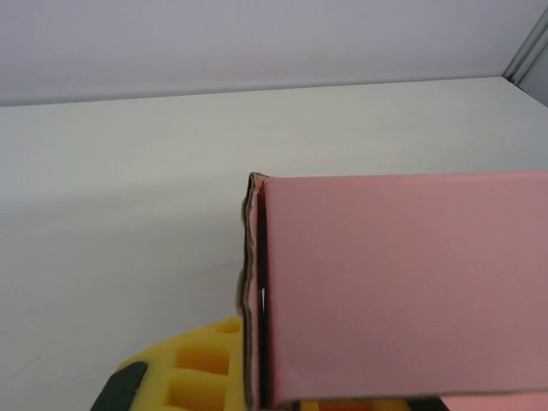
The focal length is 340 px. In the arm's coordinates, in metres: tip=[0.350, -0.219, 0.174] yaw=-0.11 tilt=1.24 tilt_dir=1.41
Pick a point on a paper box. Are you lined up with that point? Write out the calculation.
Paper box: at (389, 286)
Spot straight below the gripper: (278, 330)
Error right in the image ≈ 0.015 m
Error up in the image ≈ -0.006 m, after correcting for the viewing angle (in raw pixels, the point is above the landing spot)
Image right, in the arm's axes = (cos(yaw), sin(yaw)) = (cos(-0.11), sin(-0.11)) = (0.994, -0.110)
Image up, in the arm's axes = (-sin(yaw), cos(yaw)) = (0.110, 0.994)
Move = error right × image right + error up × image up = 0.015 × (0.994, -0.110) + (-0.006) × (0.110, 0.994) = (0.014, -0.008) m
Target = tip + move = (0.350, -0.219) + (0.014, -0.008) = (0.364, -0.227) m
Length of the move = √(0.014² + (-0.008)²) = 0.016 m
Lined up (within 0.02 m)? 0.016 < 0.02, so yes
